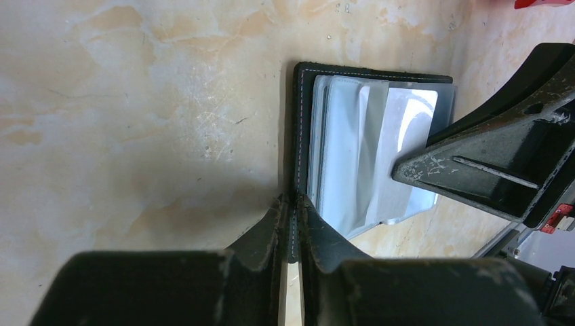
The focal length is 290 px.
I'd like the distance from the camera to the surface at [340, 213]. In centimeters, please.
17.2
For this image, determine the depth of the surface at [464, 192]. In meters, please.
0.182
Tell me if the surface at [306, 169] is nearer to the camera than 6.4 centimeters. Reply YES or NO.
NO
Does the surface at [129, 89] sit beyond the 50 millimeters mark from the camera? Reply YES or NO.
YES
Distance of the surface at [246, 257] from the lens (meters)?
0.073
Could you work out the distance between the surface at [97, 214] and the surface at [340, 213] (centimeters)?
12.0
